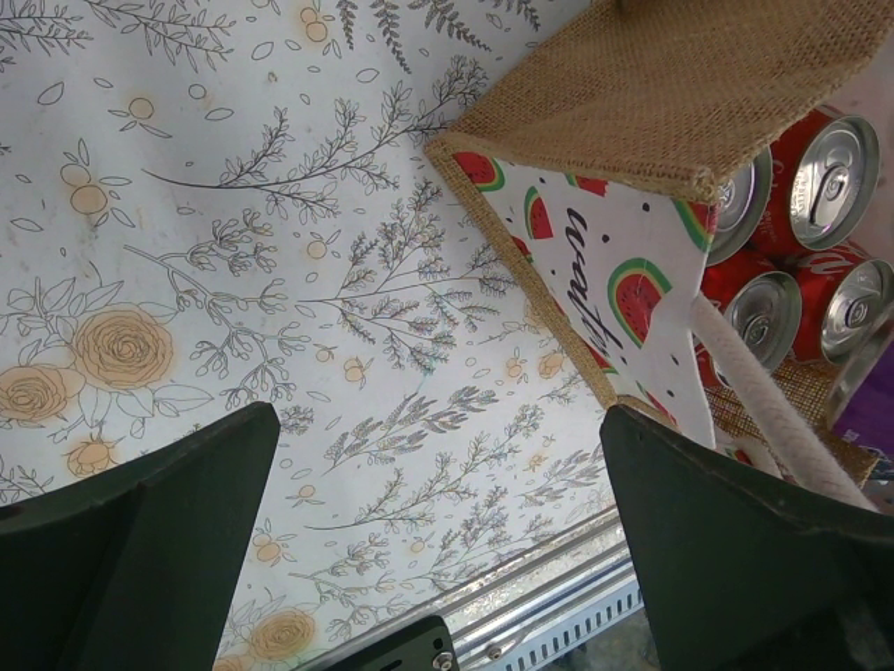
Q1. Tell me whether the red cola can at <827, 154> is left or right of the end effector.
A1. Right

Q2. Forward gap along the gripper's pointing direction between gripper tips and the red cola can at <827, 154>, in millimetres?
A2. ~112 mm

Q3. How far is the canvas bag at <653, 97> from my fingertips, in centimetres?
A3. ~14.4 cm

